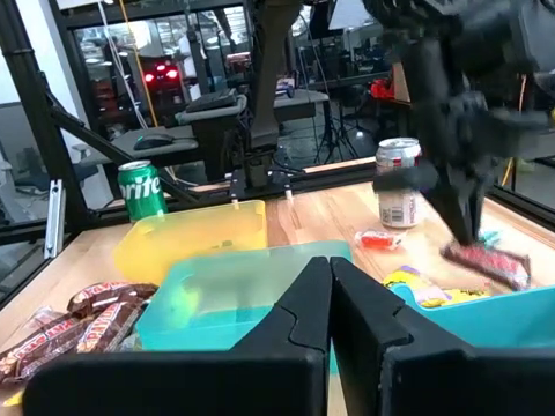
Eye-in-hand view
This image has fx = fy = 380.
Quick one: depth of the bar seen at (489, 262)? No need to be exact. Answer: About 37 centimetres from the camera.
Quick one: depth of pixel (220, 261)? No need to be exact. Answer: About 41 centimetres from the camera.
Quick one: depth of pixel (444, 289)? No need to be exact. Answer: About 39 centimetres from the camera.
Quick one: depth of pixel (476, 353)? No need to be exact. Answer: About 4 centimetres from the camera.
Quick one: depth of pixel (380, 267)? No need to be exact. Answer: About 45 centimetres from the camera.
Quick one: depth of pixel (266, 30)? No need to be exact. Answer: About 55 centimetres from the camera.
